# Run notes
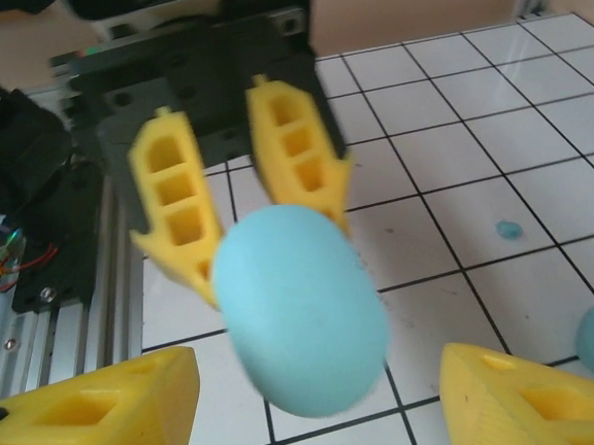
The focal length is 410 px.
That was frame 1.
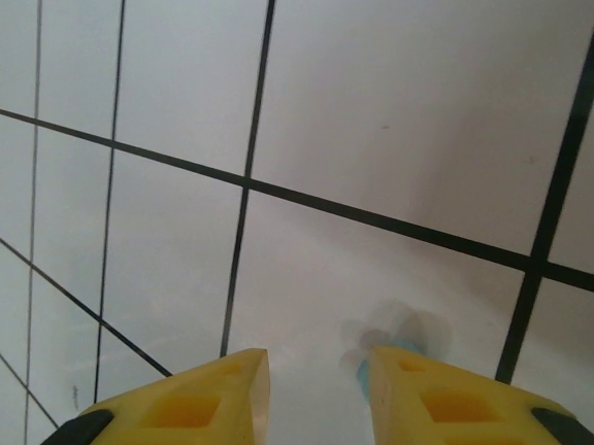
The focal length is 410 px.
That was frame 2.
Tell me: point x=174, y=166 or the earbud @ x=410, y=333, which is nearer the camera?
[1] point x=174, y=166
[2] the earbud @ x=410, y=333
2
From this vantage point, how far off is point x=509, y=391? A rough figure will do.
3 in
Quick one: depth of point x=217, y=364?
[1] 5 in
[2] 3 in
2
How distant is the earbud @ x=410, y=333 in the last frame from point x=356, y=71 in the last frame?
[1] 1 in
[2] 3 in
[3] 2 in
2
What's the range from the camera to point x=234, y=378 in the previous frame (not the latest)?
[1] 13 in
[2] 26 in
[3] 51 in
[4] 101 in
1
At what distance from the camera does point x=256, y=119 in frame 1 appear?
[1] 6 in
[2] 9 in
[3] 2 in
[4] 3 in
1
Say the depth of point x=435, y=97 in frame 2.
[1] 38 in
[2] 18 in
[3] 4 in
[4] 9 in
3
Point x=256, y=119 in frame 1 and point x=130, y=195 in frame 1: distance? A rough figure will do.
2 in
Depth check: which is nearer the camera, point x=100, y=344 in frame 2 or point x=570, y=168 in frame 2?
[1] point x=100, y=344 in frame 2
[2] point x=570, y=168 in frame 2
2
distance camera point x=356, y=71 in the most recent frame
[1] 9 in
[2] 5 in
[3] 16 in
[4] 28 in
2
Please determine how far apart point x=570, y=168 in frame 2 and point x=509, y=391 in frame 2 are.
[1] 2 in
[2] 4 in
1
